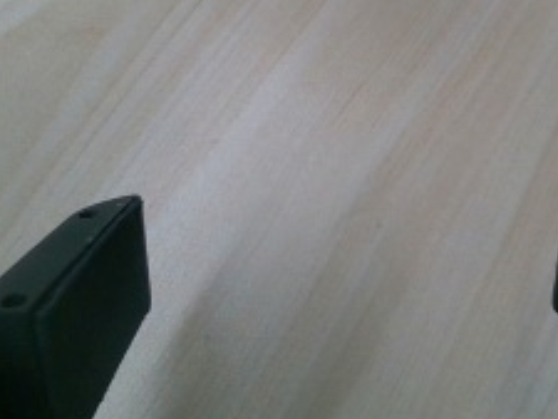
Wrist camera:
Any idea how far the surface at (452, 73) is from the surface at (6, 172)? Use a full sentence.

The distance separating the surface at (452, 73) and the surface at (6, 172) is roughly 132mm.

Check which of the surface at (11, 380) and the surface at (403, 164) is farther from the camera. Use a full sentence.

Given the surface at (11, 380) and the surface at (403, 164), the farther one from the lens is the surface at (403, 164).

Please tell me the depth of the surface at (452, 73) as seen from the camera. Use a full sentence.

In camera coordinates, the surface at (452, 73) has a depth of 164mm.

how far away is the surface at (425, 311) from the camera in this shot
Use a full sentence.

The distance from the camera to the surface at (425, 311) is 139mm.

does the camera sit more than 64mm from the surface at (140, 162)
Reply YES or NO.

YES.

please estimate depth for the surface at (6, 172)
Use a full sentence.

The camera is separated from the surface at (6, 172) by 144mm.

